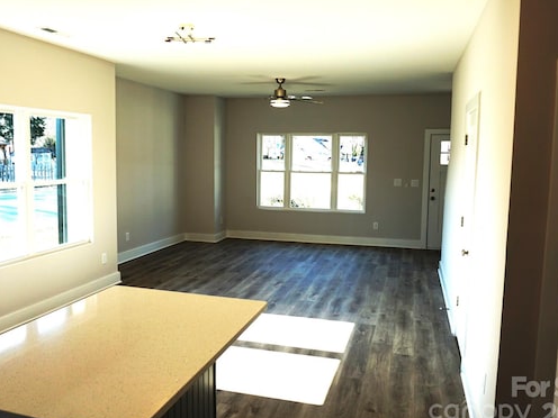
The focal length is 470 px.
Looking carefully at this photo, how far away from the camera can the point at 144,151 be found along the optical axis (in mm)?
7145

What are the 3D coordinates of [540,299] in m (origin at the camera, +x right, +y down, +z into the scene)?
(1.18, 0.41, 2.18)

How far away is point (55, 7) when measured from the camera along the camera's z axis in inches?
131

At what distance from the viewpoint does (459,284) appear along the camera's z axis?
4121mm

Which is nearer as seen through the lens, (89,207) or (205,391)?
(205,391)

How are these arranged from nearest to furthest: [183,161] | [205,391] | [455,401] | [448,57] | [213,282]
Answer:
1. [205,391]
2. [455,401]
3. [448,57]
4. [213,282]
5. [183,161]

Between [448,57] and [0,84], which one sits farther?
[448,57]

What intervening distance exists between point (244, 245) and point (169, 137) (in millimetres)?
2253

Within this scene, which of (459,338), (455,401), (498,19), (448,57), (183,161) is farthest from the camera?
(183,161)

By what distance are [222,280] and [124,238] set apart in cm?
175

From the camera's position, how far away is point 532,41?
2086mm

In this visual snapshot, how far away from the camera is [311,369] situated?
3.56 metres

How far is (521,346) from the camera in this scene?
2.23 meters

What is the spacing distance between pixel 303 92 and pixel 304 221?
235 centimetres

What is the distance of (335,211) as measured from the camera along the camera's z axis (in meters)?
8.58

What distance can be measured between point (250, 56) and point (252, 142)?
3.95 m

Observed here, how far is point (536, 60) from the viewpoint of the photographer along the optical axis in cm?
209

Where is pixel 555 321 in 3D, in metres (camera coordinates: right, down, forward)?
(1.23, 0.50, 2.15)

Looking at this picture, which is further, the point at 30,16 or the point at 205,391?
the point at 30,16

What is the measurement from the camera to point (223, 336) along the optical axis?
72.4 inches

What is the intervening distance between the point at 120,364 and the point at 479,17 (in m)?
3.31

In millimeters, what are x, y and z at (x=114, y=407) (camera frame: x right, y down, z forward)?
(-454, 546, 1302)

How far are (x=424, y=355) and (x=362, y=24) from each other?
2.67m
